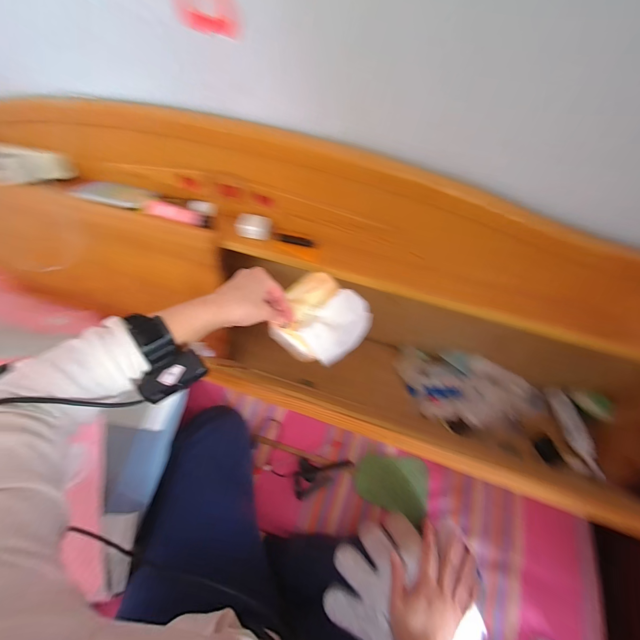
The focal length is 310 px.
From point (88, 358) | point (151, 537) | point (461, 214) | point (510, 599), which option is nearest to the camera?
point (88, 358)

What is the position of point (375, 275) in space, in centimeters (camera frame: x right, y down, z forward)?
(15.4, -12.5, 85.1)

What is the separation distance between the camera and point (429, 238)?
78.3 centimetres

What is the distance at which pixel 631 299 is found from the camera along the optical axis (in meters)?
0.527

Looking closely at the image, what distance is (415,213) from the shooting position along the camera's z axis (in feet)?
2.623

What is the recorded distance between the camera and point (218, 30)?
1.415ft

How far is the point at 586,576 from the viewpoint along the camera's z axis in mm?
571

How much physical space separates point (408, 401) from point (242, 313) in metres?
0.535

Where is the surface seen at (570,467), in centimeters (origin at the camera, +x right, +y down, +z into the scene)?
(53.0, 31.3, 64.7)

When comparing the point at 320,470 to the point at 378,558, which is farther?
the point at 320,470

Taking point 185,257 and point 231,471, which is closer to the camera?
point 231,471

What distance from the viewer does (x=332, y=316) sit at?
0.492m

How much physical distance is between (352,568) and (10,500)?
50.1 cm

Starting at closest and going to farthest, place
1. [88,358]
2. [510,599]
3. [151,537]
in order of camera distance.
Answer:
[88,358] → [151,537] → [510,599]

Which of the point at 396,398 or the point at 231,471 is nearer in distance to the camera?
the point at 231,471

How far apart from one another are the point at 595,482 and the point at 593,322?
319mm

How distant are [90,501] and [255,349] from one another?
1.552 ft

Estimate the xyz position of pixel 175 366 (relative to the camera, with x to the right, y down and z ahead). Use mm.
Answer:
(-160, 51, 339)

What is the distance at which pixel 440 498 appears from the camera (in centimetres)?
64.3

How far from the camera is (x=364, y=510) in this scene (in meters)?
0.638

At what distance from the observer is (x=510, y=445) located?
70.1 centimetres

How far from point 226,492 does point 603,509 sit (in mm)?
684

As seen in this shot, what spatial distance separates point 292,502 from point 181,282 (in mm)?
583
